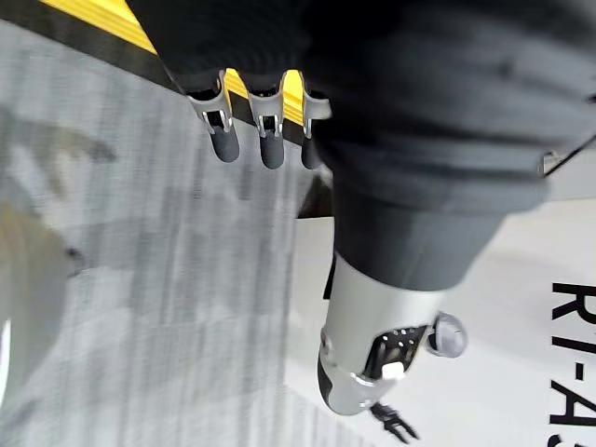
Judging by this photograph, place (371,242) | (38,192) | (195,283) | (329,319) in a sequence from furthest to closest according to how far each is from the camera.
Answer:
1. (195,283)
2. (38,192)
3. (329,319)
4. (371,242)

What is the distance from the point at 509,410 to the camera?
1.195ft

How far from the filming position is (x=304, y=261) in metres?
0.742

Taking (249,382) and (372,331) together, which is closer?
(372,331)

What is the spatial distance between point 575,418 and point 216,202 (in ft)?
2.246

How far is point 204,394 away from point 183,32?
0.726 metres

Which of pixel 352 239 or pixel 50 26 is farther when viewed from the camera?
pixel 50 26

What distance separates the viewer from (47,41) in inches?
18.33

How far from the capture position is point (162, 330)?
22.26 inches

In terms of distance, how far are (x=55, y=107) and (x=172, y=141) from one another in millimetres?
193

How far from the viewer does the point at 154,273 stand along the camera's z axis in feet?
1.831

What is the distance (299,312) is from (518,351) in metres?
0.480

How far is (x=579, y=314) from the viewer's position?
32.8cm

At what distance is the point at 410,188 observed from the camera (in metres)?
0.051

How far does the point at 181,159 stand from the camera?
613mm

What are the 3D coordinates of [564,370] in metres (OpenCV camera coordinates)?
(0.309, 0.167, 0.331)

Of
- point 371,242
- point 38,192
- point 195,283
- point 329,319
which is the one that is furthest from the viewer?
point 195,283

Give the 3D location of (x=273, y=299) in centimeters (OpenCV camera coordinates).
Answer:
(-8.8, 18.2, 74.0)

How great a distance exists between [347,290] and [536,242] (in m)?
0.409

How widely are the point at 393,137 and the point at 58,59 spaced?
68.4 cm

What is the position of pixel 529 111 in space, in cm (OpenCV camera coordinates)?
(3.5, -1.9, 4.4)

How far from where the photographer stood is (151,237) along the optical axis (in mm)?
556
